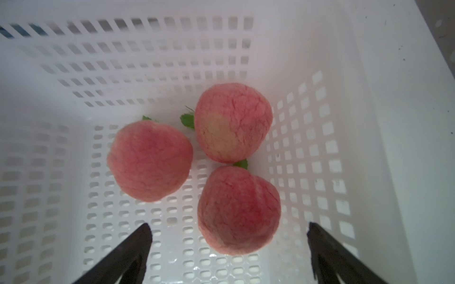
the move, not forward, that aims the claw at the basket located at (100, 62)?
a) right 4.1 in, then down 3.3 in
b) right 4.1 in, then up 3.3 in
c) left 4.1 in, then down 3.3 in
d) left 4.1 in, then up 3.3 in
d)
how much further does the gripper need to advance to be level with the basket located at (100, 62)
a) 3.0 in
b) 5.3 in
c) 16.9 in
d) 9.5 in
a)
What is the peach located at (239, 206)'s position relative to the fingertips, in the tool frame?
Right 0.3 in, then up 0.2 in, then forward 0.5 in.
